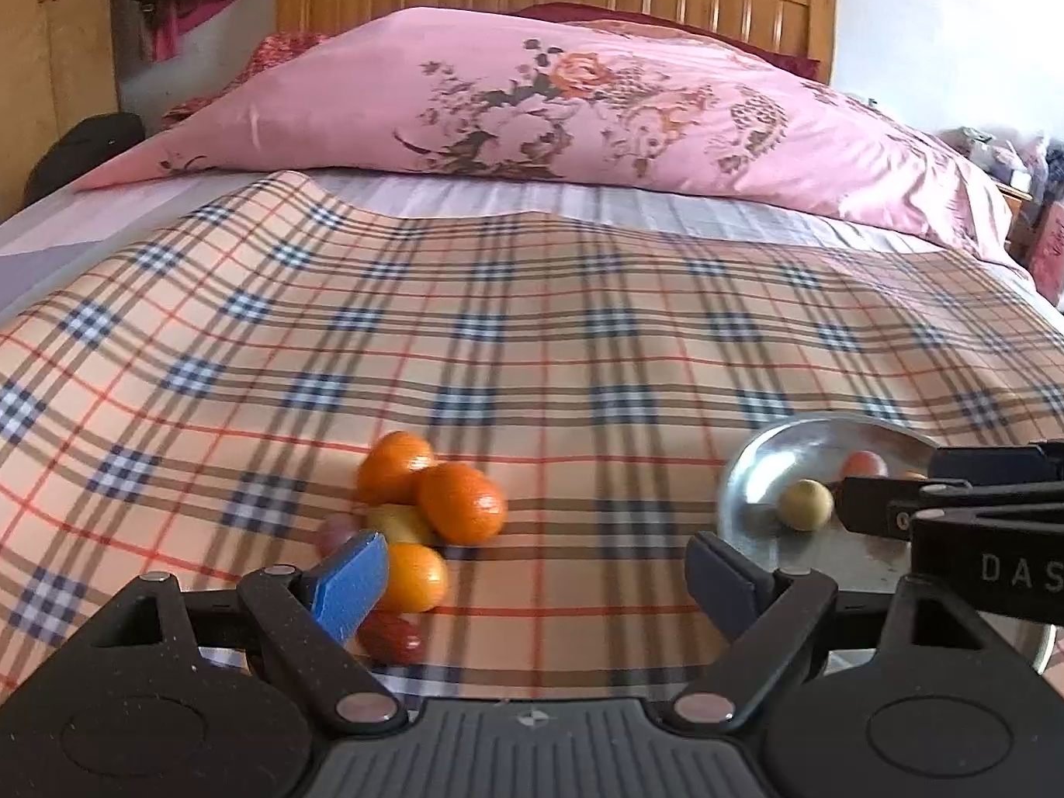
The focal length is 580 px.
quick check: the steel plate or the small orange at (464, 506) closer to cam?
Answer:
Looks like the small orange.
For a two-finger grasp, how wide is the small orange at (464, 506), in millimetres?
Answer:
Around 43 millimeters across.
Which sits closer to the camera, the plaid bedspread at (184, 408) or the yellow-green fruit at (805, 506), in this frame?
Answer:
The yellow-green fruit is in front.
